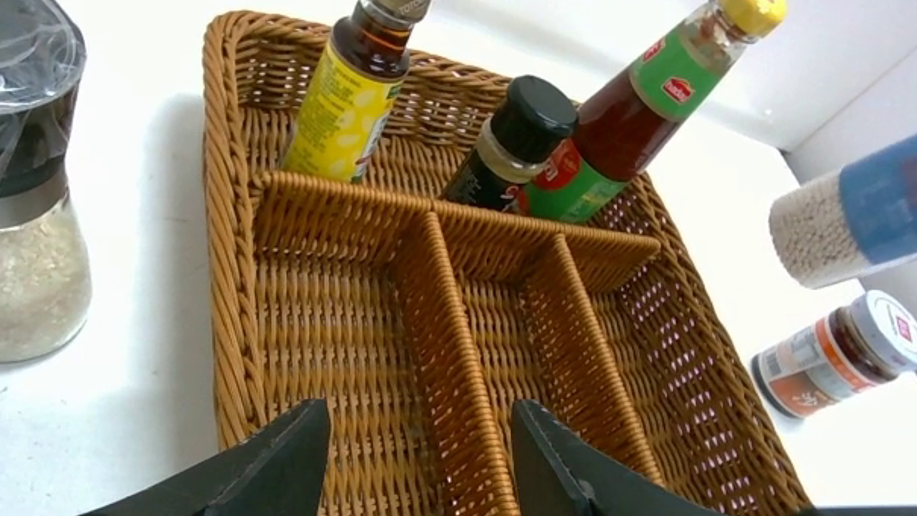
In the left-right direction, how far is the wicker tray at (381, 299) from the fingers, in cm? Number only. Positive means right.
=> -2.5
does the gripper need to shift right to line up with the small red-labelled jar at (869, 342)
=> yes
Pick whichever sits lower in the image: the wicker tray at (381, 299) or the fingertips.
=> the fingertips
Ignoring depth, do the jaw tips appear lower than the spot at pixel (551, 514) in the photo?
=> no
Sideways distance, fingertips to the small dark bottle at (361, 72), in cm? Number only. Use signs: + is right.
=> -2.7
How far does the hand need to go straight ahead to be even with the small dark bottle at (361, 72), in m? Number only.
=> 0.168
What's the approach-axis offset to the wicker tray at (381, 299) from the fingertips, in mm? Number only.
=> 144
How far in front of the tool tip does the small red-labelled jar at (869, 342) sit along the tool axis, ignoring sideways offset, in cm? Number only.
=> 17.1
